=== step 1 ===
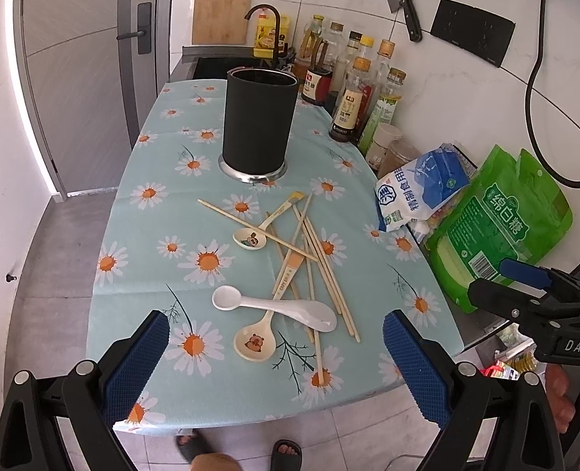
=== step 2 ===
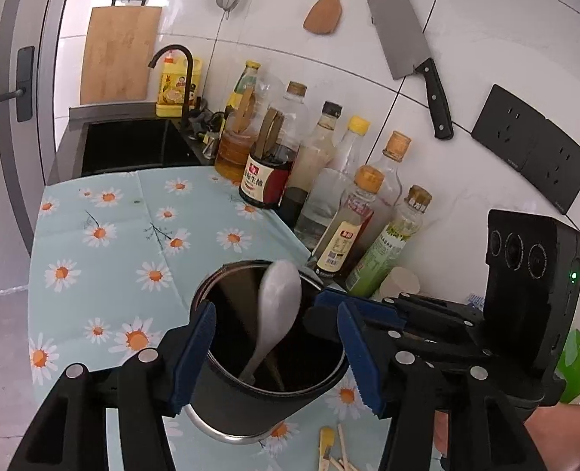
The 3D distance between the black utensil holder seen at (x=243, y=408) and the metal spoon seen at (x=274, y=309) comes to 67mm.
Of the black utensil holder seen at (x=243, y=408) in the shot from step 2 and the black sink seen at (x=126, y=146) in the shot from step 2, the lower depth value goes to the black utensil holder.
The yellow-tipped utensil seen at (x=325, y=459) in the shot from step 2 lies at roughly 209mm from the camera.
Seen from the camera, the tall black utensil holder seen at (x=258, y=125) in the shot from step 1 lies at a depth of 352mm.
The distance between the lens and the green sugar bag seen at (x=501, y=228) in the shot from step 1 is 268mm.
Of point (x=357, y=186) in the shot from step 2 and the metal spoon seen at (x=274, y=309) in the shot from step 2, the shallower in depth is the metal spoon seen at (x=274, y=309) in the shot from step 2.
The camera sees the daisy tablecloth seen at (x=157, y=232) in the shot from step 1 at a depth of 321mm.
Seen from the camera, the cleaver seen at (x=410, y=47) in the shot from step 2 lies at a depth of 299mm.
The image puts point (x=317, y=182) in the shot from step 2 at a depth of 450mm.
